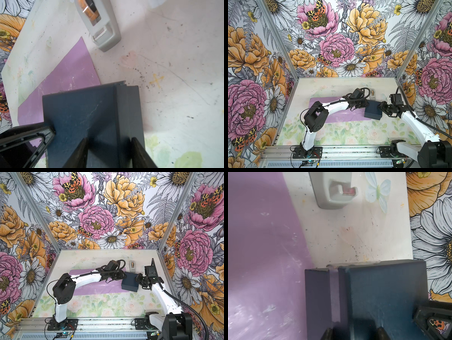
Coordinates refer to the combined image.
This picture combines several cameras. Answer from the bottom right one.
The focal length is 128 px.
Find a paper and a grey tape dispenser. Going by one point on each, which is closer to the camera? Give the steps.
Paper: pixel (237, 251), depth ≈ 12.9 cm
Grey tape dispenser: pixel (333, 181), depth ≈ 17.5 cm
Comparison: 12.9 < 17.5
Closer: paper
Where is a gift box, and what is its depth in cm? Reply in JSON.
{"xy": [384, 291], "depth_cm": 10.3}
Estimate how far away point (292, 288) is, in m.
0.17
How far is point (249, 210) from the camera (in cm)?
13.5
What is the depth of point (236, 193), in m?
0.13
